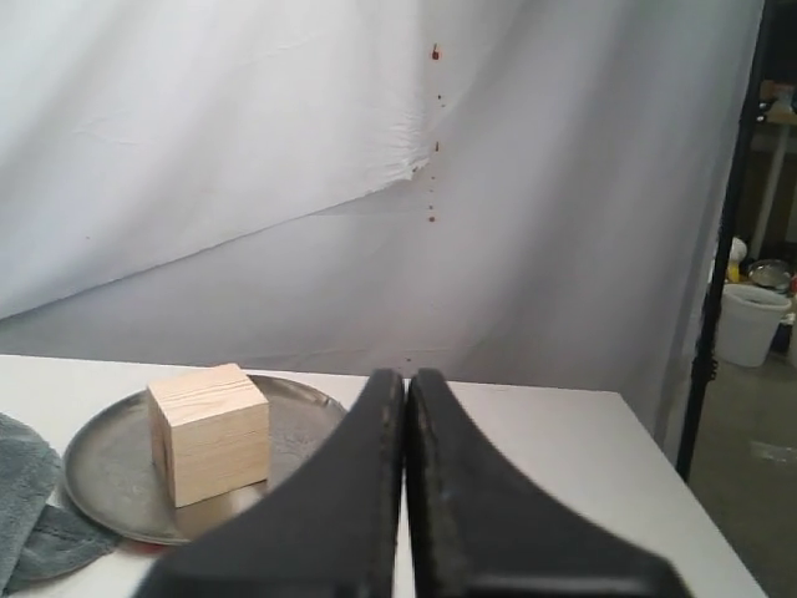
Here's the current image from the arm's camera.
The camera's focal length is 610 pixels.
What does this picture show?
A dark gripper points over a white table with a wooden block on a round metal tray and a grey cloth beside it, in front of a white sheet.
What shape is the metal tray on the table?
Round
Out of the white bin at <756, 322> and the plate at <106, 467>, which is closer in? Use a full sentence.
In the comparison between the white bin at <756, 322> and the plate at <106, 467>, the closer to the camera is the plate.
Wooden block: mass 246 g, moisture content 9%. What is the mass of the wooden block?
246 g
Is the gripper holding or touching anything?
No, the gripper doesn't appear to be holding anything.
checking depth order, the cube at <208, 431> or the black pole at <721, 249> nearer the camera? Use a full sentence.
Comparing the cube at <208, 431> and the black pole at <721, 249>, the smaller distance from the camera belongs to the cube.
